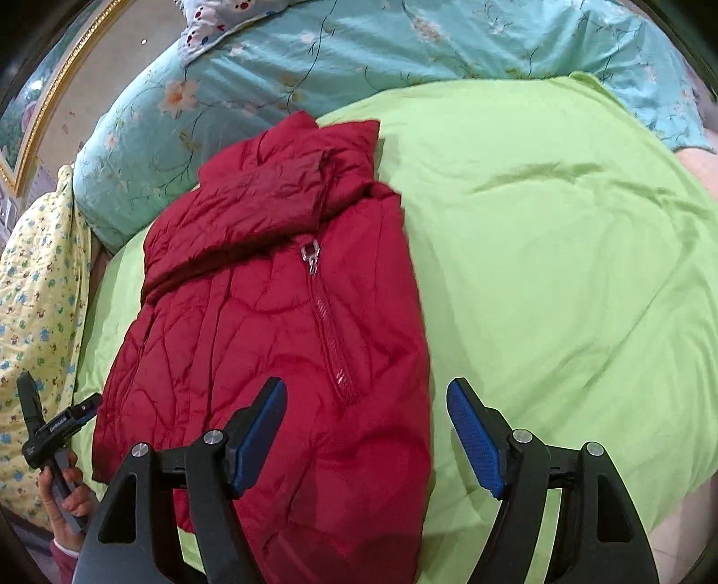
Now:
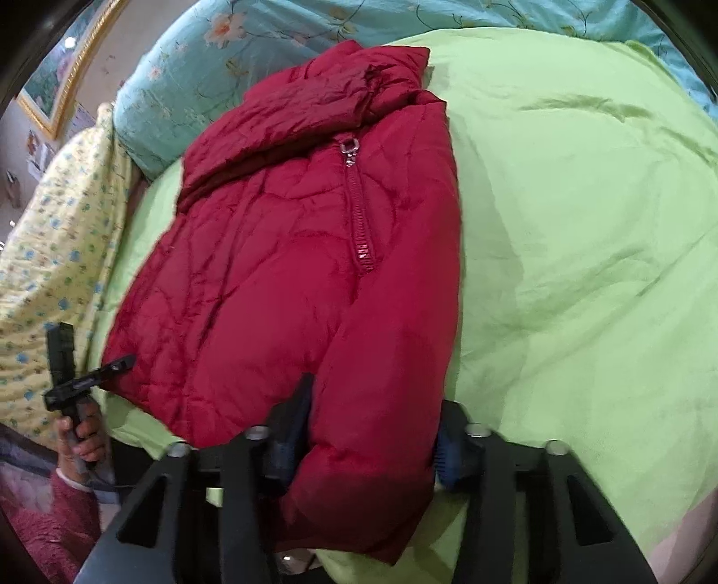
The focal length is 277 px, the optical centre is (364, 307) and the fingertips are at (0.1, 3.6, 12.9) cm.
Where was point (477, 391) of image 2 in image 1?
[449, 493]
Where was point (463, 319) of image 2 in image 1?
[434, 441]
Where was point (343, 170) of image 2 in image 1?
[308, 281]
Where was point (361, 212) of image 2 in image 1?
[333, 336]
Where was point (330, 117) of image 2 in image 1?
[289, 219]
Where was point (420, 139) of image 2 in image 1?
[383, 263]
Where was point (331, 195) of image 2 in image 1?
[300, 312]
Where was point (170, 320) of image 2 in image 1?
[160, 424]
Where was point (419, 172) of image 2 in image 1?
[390, 316]
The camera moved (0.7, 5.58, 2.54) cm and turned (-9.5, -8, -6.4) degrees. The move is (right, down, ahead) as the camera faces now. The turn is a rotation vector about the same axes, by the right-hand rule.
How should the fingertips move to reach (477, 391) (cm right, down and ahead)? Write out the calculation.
Match in image 1: (449, 493)
Lens distortion: too large to triangulate
Estimated depth ≈ 11.8 cm
Right of the camera ≈ 5.3 cm
Down from the camera ≈ 4.0 cm
Offset = (right, down, depth) - fingertips = (5.3, 4.0, 11.8) - (0.1, 3.6, 12.9) = (5.2, 0.4, -1.1) cm
Is that point where the fingertips would close? no
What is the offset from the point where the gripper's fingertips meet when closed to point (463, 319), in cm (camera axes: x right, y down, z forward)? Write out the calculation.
Match in image 1: (434, 441)
Lens distortion: too large to triangulate
Estimated depth ≈ 13.9 cm
Right of the camera ≈ 5.2 cm
Down from the camera ≈ 0.6 cm
Offset = (right, down, depth) - fingertips = (5.2, 0.6, 13.9) - (0.1, 3.6, 12.9) = (5.1, -3.0, 1.0) cm
Is that point where the fingertips would close? no
